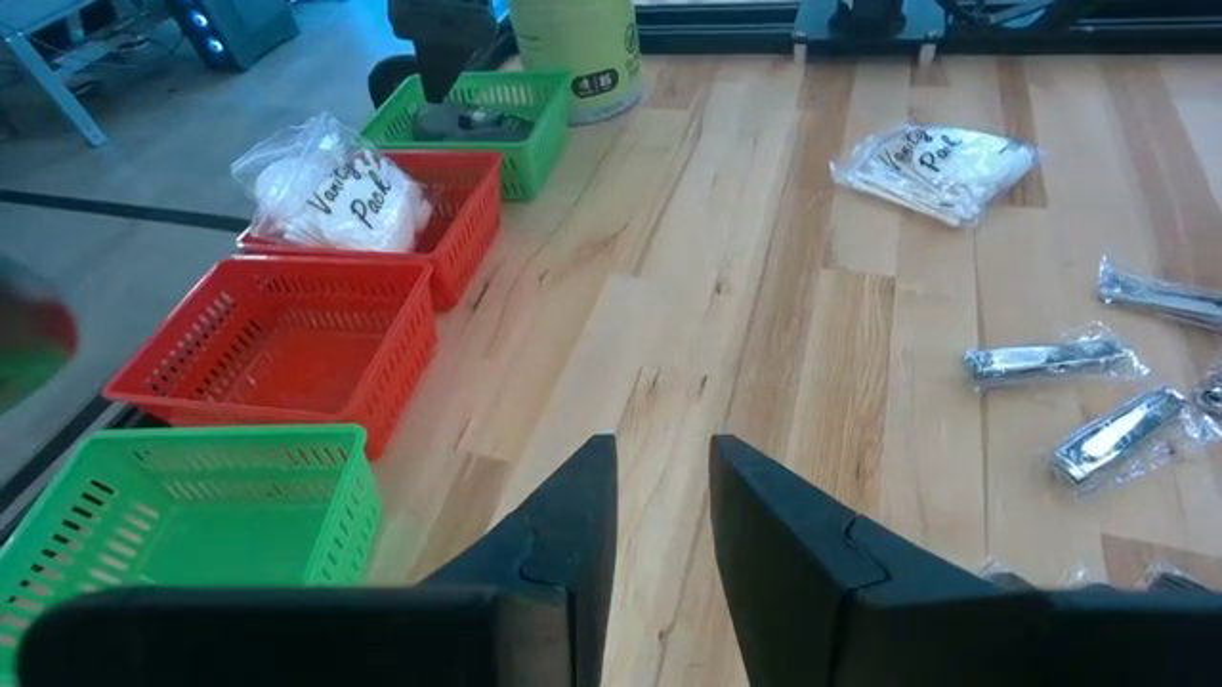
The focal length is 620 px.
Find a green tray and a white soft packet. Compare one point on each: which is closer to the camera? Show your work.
Green tray: at (527, 94), depth ≈ 51.5 cm
White soft packet: at (337, 197), depth ≈ 40.0 cm
Compare the depths: 40.0 < 51.5
Closer: white soft packet
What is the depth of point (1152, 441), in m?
0.279
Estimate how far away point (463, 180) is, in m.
0.446
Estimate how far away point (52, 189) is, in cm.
252.6
